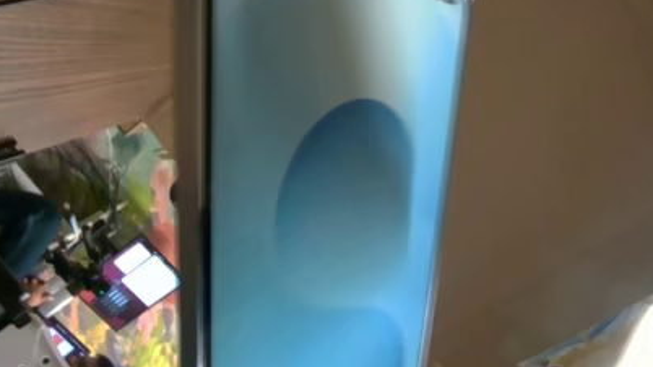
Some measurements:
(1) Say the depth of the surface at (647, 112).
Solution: The surface at (647, 112) sits about 82.8 centimeters away.
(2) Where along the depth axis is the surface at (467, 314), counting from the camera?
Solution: It's roughly 96.2 centimeters from the lens.
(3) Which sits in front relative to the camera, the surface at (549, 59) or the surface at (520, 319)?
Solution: The surface at (549, 59), it seems.
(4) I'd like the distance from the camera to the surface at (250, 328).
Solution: The depth is 9.0 centimeters.
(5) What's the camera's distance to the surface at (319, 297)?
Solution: Around 10.2 centimeters.
